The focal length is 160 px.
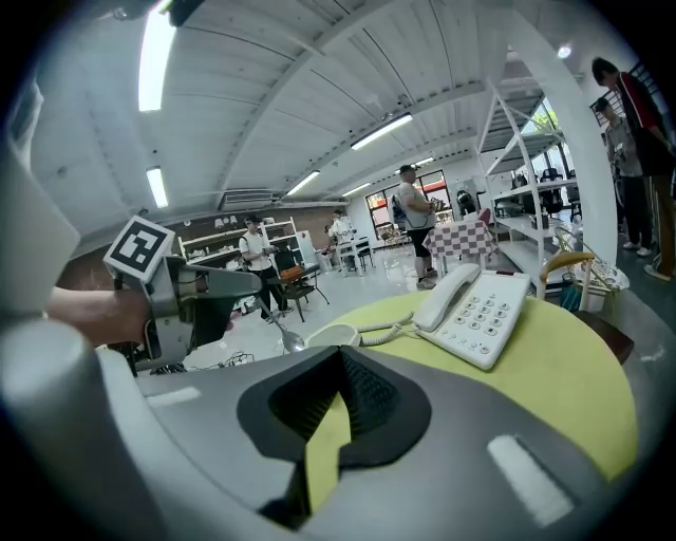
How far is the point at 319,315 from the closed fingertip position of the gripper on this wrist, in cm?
206.6

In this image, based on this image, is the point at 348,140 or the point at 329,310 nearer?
the point at 329,310

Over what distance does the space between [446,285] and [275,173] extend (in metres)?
3.973

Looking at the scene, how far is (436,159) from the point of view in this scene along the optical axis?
3.677 m

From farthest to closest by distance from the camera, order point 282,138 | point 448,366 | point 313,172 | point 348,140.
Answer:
1. point 313,172
2. point 348,140
3. point 282,138
4. point 448,366

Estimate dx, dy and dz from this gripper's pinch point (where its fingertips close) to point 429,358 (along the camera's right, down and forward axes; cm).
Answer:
(14.1, 8.4, 9.8)

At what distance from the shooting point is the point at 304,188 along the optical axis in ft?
14.418

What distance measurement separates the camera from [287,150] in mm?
2442

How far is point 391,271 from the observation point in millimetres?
3105

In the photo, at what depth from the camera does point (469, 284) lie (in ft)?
0.872

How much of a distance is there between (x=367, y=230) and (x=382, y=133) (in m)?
3.137

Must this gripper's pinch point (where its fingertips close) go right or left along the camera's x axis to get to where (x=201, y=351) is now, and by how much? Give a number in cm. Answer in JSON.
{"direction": "left", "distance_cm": 197.3}

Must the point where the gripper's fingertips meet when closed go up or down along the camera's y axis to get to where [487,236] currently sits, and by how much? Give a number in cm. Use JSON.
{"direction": "up", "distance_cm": 37.4}

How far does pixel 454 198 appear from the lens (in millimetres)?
3826

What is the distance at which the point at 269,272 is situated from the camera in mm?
2275

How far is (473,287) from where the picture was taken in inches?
9.94

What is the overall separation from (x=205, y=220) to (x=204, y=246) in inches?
31.55

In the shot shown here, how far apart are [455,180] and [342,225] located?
11.691 feet

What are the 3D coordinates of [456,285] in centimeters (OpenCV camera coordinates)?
(21.3, 3.3, 25.4)

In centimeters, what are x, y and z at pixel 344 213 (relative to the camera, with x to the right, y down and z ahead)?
(14.4, -181.4, 518.2)

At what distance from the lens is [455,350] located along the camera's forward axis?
0.595 ft

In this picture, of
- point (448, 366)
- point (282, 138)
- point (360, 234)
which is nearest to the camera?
point (448, 366)

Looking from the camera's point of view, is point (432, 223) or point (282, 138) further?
point (282, 138)

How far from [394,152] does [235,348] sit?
16.416 ft

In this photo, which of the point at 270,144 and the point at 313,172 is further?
the point at 313,172

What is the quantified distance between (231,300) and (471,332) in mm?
337

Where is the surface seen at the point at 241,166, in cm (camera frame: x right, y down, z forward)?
(-183.3, -188.0, 237.5)
